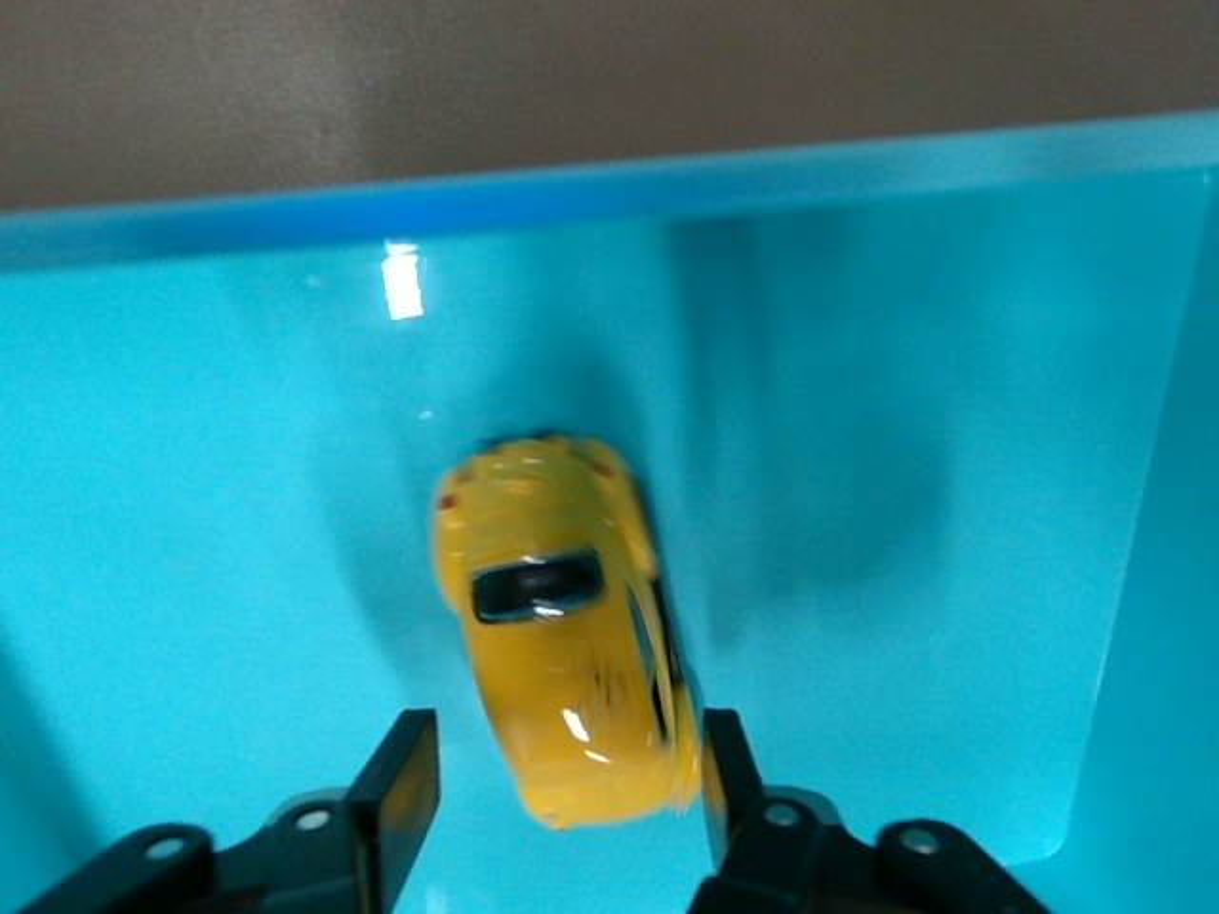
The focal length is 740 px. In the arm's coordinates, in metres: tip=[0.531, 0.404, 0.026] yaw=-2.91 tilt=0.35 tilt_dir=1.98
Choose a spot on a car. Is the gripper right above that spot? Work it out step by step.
Car: pixel (562, 650)
Going straight down, the gripper lands at: (569, 744)
Offset right in the image ≈ 0.000 m
Offset up in the image ≈ 0.027 m
Image right, in the arm's axes = (cos(yaw), sin(yaw)) = (cos(-2.91), sin(-2.91)) = (-0.973, -0.230)
Image up, in the arm's axes = (-sin(yaw), cos(yaw)) = (0.230, -0.973)
Move = offset right · image right + offset up · image up = 0.000 · (-0.973, -0.230) + 0.027 · (0.230, -0.973) = (0.006, -0.026) m
New position = tip + move = (0.531, 0.404) + (0.006, -0.026) = (0.537, 0.378) m
Length of the move = √(0.006² + (-0.026)²) = 0.027 m
Lined up (within 0.02 m)? 0.027 ≥ 0.02, so no
